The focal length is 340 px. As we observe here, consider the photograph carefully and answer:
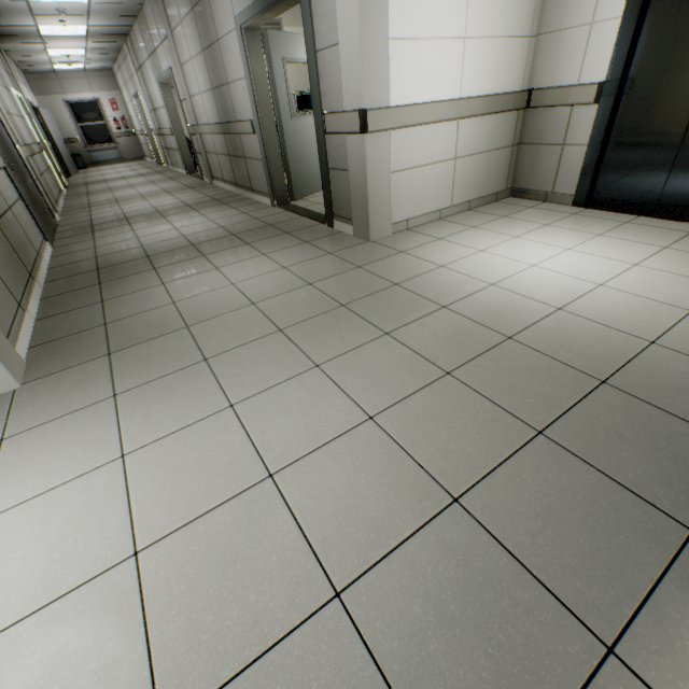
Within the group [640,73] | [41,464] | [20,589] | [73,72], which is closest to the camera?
[20,589]

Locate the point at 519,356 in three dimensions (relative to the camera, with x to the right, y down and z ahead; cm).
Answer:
(94, 7, 185)

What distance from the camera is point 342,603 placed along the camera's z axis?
3.29 ft

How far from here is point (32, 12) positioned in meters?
6.92

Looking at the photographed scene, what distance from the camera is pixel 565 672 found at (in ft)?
2.77

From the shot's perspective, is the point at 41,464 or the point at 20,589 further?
the point at 41,464

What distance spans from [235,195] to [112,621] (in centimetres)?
670

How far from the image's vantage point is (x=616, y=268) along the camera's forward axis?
259 centimetres

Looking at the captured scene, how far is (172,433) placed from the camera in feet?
5.31

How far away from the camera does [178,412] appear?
173 centimetres

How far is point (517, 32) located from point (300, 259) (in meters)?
3.22

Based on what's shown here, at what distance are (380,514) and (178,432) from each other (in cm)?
102

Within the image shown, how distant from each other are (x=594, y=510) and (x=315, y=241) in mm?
3318

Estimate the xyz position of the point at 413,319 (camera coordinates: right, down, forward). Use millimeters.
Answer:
(455, -166, 2260)

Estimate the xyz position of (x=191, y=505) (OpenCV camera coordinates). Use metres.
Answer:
(-0.58, 0.61, 1.30)

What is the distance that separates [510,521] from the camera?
3.77 feet

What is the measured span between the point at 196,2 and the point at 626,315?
22.2 ft

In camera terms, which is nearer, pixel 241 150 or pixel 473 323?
pixel 473 323

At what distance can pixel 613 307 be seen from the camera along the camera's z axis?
216cm

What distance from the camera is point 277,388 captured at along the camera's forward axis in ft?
5.96

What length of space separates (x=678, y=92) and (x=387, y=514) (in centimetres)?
438

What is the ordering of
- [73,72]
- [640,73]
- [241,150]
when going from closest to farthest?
1. [640,73]
2. [241,150]
3. [73,72]

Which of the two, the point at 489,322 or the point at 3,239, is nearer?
the point at 489,322
